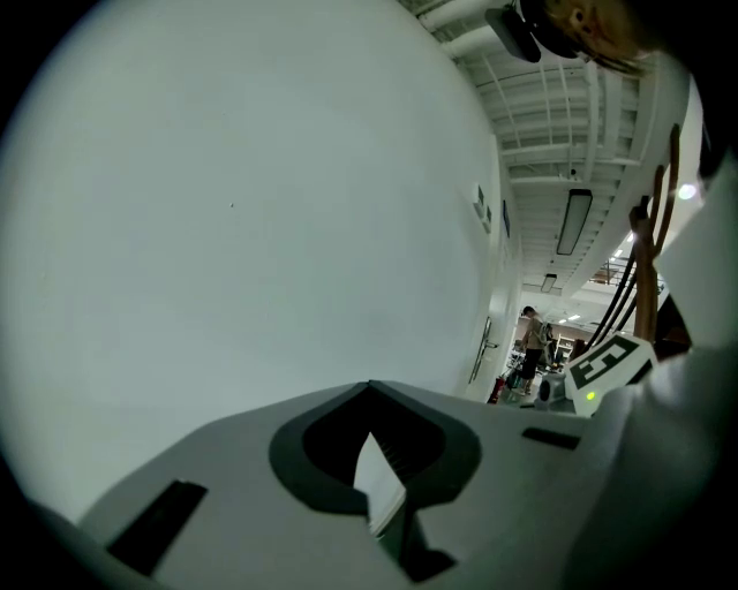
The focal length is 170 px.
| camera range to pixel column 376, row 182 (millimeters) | 204 |
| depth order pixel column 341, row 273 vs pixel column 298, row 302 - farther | pixel column 341, row 273 |
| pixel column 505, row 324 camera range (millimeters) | 1463 |
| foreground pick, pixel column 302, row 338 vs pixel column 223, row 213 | pixel column 223, row 213 |
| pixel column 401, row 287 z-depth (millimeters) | 264 |
